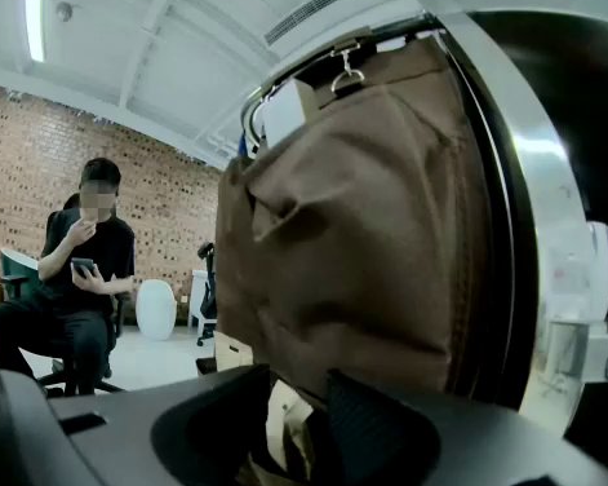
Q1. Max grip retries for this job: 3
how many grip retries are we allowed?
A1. 3 retries

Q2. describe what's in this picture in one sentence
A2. A large brown fabric bag hangs from a metal frame in front of the gripper, with a person in black sitting and holding a phone by a brick wall in the background.

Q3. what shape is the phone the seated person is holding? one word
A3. Rectangular

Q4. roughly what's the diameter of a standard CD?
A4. About 12 cm

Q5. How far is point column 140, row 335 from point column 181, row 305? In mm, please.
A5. Approx. 720mm

